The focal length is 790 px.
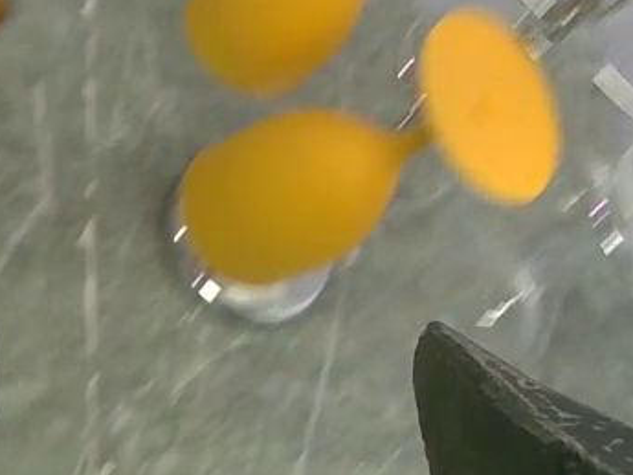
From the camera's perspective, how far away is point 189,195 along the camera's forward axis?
399mm

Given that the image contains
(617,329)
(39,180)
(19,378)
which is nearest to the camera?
(19,378)

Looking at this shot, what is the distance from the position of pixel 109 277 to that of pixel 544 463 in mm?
496

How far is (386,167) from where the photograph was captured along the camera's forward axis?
0.349 meters

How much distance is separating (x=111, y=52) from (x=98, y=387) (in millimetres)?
266

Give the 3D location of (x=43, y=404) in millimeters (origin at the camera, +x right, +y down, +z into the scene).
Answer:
(-179, 109, 502)

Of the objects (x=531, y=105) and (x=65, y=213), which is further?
(x=65, y=213)

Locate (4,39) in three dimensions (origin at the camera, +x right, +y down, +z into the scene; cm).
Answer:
(-23.3, -14.8, 57.0)

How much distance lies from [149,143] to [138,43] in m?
0.090

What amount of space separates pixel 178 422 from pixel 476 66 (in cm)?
34.8

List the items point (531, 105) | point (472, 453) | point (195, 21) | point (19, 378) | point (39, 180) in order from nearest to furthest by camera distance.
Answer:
1. point (472, 453)
2. point (531, 105)
3. point (195, 21)
4. point (19, 378)
5. point (39, 180)

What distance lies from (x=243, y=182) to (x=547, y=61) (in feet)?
0.497

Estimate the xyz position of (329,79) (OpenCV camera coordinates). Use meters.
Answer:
(0.010, -0.145, 0.734)

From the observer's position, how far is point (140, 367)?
1.791 ft

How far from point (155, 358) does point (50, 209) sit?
129 millimetres

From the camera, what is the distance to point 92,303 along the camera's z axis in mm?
543

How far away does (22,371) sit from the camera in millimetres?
501

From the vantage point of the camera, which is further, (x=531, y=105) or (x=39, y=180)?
(x=39, y=180)

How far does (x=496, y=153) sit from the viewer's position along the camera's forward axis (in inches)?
11.86

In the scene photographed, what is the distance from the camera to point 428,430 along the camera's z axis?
141mm

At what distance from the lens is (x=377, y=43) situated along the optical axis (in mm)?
784

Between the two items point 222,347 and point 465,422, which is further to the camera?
point 222,347

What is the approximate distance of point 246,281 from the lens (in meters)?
0.405
